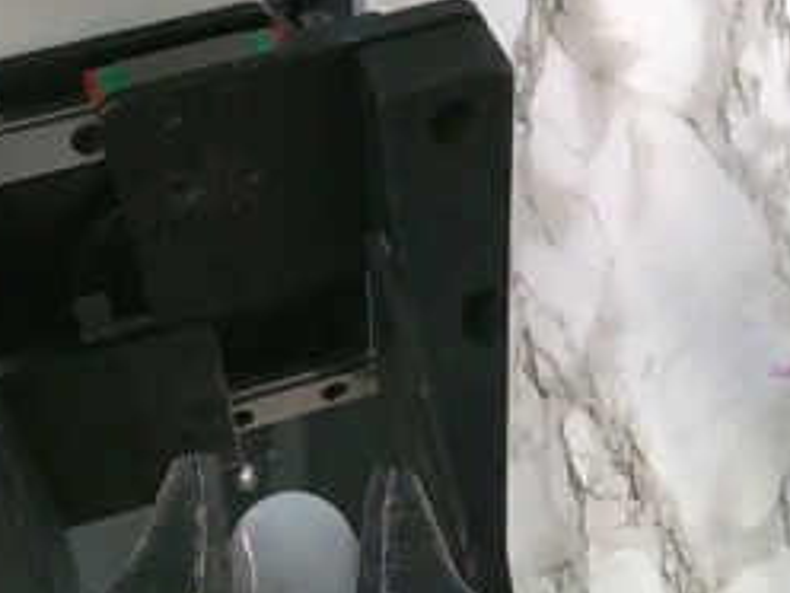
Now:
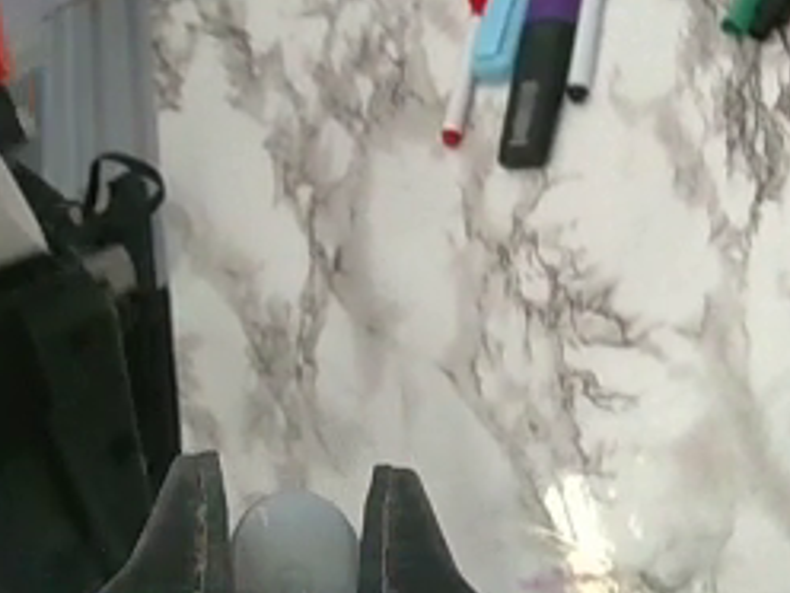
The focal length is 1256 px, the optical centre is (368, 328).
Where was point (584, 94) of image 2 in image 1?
out of view
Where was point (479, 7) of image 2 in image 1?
out of view
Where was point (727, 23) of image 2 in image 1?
out of view
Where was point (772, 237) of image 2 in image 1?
out of view
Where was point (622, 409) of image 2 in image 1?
out of view
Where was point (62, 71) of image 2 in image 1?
out of view
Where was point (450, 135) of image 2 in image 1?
out of view
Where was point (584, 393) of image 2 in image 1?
out of view
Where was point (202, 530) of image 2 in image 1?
on the gripper
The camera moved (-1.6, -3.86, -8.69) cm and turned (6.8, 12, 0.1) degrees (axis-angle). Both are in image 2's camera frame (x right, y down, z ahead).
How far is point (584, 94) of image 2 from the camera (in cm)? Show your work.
Same point in image 1: out of view, so can't triangulate
Depth by eye ≈ 56.8 cm
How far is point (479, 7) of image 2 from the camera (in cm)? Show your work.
Same point in image 1: out of view, so can't triangulate
Depth by eye ≈ 62.2 cm
